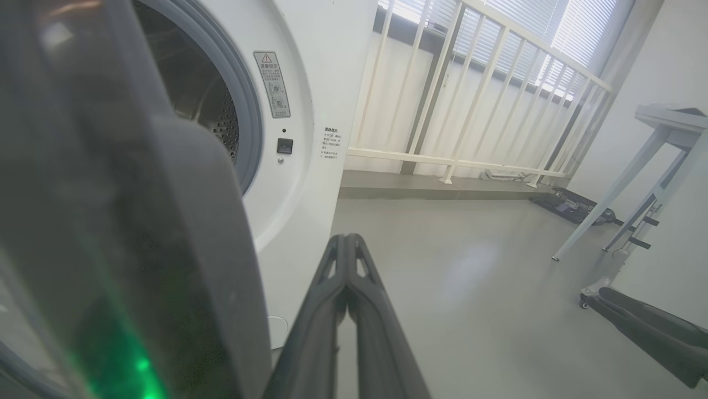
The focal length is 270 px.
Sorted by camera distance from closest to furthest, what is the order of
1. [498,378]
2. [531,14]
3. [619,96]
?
[498,378], [531,14], [619,96]

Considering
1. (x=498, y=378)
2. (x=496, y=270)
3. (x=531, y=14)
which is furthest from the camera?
(x=531, y=14)

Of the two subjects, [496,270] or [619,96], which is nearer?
[496,270]

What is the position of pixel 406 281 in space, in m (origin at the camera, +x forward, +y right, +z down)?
(0.873, 0.168, 0.282)

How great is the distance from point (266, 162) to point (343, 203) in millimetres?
928

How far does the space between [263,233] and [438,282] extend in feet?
2.235

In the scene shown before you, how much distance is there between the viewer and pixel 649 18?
156.6cm

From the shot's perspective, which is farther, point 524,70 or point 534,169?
point 534,169

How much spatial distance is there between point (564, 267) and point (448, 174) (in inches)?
28.55

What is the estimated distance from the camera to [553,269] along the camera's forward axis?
1.145 m

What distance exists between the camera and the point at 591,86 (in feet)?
5.518

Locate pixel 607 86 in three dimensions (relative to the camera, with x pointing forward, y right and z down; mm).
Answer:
(1681, 1633, -693)

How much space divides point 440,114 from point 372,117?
37.6 centimetres

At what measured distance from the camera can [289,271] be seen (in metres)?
0.461

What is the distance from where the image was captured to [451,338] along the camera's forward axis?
0.701 m

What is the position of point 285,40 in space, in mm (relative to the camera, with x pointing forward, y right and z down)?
(314, -80, -180)

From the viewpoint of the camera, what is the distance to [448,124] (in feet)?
4.808

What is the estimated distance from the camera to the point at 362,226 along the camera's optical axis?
3.699 feet

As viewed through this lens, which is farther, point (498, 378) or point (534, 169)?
point (534, 169)

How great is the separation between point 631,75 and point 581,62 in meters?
0.354

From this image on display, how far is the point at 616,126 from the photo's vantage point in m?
1.731

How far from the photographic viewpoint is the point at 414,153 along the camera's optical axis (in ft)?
5.192

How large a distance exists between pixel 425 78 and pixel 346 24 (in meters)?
1.191
